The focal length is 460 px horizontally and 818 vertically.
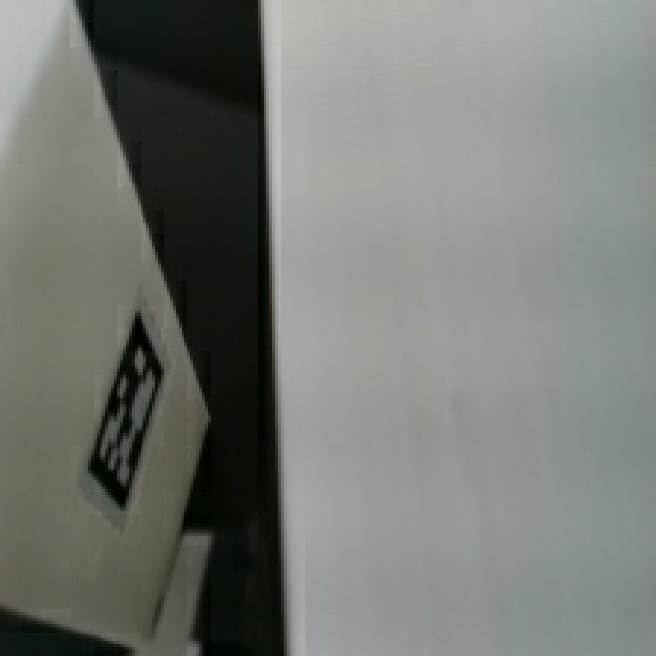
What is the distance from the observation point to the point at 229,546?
139mm

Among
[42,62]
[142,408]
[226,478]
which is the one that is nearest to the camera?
[42,62]

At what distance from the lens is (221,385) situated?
15.7 cm

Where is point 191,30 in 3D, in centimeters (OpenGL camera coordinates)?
(-5.9, 6.9, -19.5)

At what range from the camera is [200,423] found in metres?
0.145

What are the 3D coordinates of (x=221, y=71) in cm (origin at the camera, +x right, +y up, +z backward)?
(-4.6, 5.8, -19.0)

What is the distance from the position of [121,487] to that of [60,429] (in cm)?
2.7

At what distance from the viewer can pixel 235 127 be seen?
0.183 metres

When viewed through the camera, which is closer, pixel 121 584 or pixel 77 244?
pixel 77 244

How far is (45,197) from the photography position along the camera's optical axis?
64 mm

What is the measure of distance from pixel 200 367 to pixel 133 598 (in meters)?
0.051

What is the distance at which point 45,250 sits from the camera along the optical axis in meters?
0.066

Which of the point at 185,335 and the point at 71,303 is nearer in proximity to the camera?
the point at 71,303

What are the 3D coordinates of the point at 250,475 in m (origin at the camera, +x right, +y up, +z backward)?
(-0.027, -0.028, -0.150)

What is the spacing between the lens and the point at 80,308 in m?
0.076

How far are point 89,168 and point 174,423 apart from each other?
0.060 metres

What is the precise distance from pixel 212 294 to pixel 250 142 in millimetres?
39

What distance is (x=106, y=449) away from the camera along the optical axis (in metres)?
0.093

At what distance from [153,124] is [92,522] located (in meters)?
0.116

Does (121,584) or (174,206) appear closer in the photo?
(121,584)

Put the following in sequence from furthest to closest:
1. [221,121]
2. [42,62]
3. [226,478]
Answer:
1. [221,121]
2. [226,478]
3. [42,62]

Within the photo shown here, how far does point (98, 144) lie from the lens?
0.240 feet

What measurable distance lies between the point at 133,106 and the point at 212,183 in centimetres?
4.0
